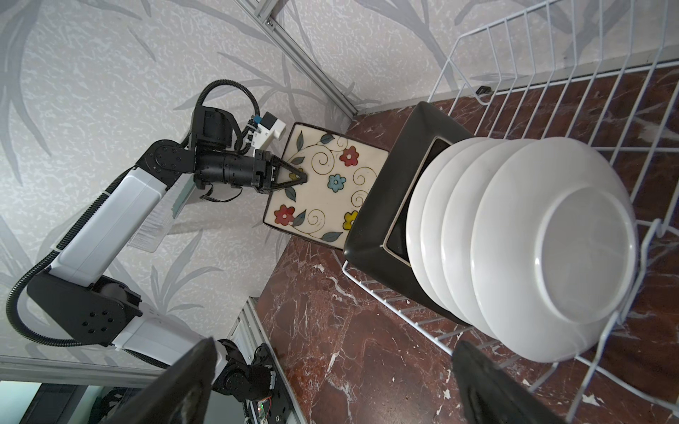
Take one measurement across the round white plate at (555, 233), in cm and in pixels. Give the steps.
Actual span ≈ 19.2 cm
Edges: (542, 361), (565, 138)
Span in the image = √((565 - 542)² + (361 - 138)²) = 224 px
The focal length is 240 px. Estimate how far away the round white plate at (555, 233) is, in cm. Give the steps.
Depth = focal length · actual span / span in the image = 240 · 19.2 / 224 = 20.6 cm
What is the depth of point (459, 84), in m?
0.552
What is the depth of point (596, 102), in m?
0.339
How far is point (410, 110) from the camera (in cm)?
63.4
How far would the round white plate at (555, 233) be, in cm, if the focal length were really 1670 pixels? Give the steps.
Depth = focal length · actual span / span in the image = 1670 · 19.2 / 224 = 143.1 cm
